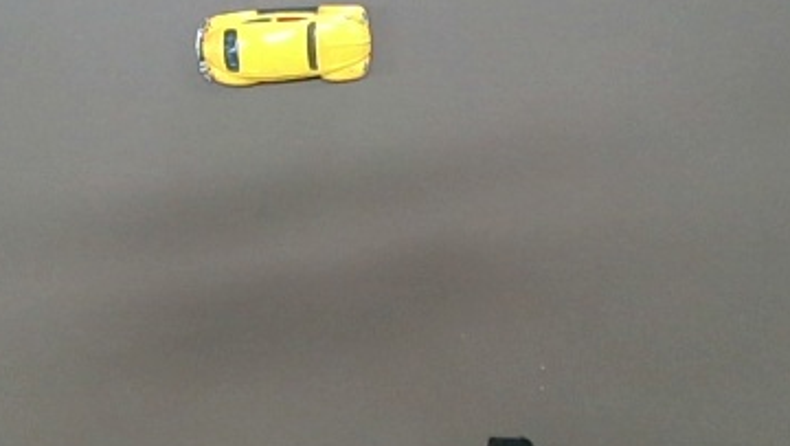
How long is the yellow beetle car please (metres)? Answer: 0.108 meters
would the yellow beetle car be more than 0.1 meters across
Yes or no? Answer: no
